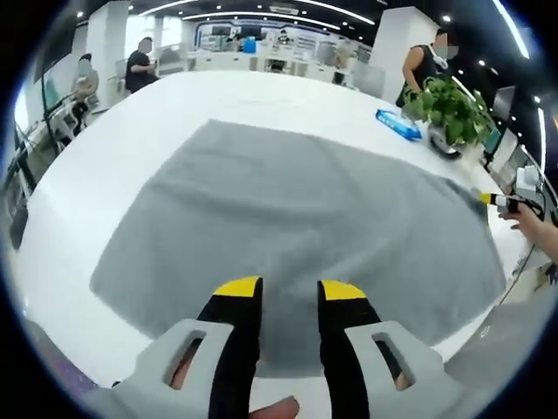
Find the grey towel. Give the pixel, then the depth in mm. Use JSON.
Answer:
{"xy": [297, 200], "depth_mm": 210}

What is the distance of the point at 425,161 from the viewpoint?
398 mm

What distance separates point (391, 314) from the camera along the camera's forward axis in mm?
130

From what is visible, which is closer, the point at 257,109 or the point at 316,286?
the point at 316,286

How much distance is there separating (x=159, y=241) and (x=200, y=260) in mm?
48

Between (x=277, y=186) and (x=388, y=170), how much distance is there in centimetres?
21.8

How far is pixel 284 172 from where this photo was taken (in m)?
0.24

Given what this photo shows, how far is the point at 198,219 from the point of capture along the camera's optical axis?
17.0 cm

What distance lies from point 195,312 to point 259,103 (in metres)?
0.46

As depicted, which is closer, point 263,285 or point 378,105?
point 263,285

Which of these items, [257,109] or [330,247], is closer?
[330,247]

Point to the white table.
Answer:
(78, 200)

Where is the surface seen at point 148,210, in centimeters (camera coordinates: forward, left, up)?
(16.2, 15.0, -0.9)

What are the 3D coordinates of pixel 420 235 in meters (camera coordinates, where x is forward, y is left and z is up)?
(0.205, -0.189, -0.046)

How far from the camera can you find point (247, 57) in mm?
1874

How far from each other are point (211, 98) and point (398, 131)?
0.58 m

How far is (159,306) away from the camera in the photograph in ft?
0.34

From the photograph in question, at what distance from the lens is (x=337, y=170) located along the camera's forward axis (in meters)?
0.27

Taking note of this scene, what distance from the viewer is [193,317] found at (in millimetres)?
109
